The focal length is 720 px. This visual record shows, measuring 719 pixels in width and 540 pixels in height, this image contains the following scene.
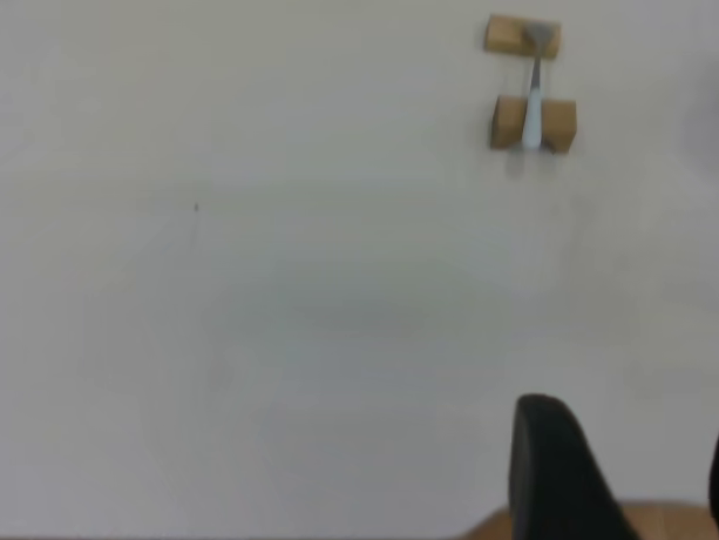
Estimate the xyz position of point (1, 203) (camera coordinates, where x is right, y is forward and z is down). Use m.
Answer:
(-0.275, 0.564, -0.051)

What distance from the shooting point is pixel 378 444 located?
1.560 feet

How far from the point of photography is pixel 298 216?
1.805 ft

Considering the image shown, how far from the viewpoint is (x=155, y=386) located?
0.497 m

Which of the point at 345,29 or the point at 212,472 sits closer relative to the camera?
the point at 212,472

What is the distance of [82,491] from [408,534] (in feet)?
0.696

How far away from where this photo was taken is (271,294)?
1.719 feet

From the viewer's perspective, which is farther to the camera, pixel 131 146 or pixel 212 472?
pixel 131 146

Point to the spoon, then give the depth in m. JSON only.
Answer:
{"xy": [533, 98], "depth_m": 0.548}

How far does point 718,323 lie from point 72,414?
449 mm

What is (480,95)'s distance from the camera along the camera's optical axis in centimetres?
59.2

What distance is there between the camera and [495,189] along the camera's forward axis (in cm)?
55.4

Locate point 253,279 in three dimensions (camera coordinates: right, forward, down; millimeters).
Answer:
(-78, 529, 7)

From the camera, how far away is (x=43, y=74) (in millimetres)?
617

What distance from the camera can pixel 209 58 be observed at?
24.36 inches

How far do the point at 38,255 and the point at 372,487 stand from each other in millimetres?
301

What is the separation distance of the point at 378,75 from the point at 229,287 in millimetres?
221

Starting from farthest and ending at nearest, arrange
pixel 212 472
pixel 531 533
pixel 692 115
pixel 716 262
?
1. pixel 692 115
2. pixel 716 262
3. pixel 212 472
4. pixel 531 533
